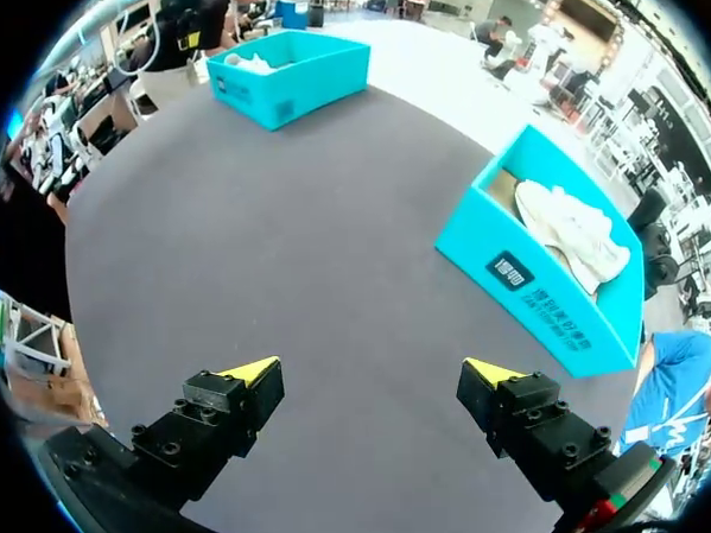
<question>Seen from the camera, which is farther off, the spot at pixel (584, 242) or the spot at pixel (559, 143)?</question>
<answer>the spot at pixel (559, 143)</answer>
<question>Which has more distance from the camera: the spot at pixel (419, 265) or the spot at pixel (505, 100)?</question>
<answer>the spot at pixel (505, 100)</answer>
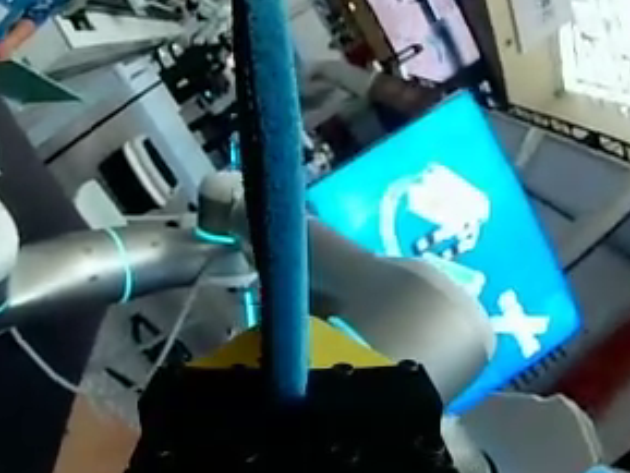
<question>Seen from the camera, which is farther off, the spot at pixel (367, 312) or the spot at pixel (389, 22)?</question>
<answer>the spot at pixel (389, 22)</answer>
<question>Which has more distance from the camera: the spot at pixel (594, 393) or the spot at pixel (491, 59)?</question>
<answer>the spot at pixel (491, 59)</answer>
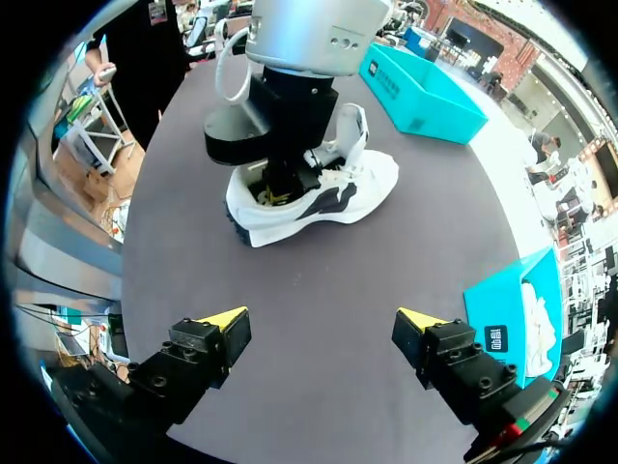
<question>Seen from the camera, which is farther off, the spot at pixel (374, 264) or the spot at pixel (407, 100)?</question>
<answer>the spot at pixel (407, 100)</answer>
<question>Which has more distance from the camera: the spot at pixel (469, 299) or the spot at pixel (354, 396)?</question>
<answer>the spot at pixel (469, 299)</answer>
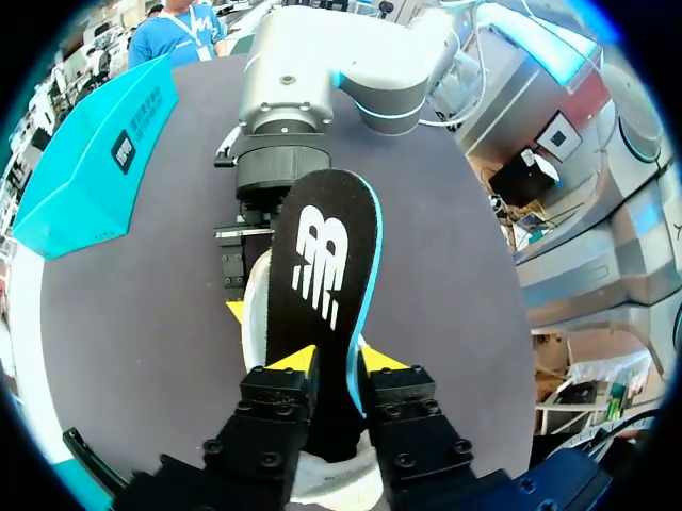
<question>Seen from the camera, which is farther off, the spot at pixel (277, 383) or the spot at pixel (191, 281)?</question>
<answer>the spot at pixel (191, 281)</answer>
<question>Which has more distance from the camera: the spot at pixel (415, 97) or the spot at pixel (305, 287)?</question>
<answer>the spot at pixel (415, 97)</answer>
